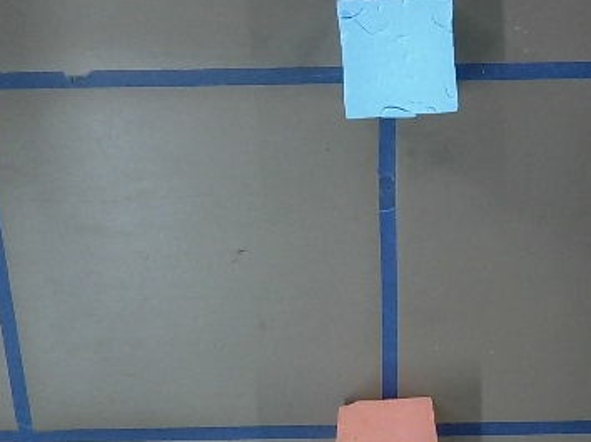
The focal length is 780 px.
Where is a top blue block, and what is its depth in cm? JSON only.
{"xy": [396, 40], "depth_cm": 39.5}
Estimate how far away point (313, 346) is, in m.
0.505
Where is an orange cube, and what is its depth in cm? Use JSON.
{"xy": [384, 439], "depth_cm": 46.7}
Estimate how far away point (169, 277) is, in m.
0.492
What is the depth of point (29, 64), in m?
0.455
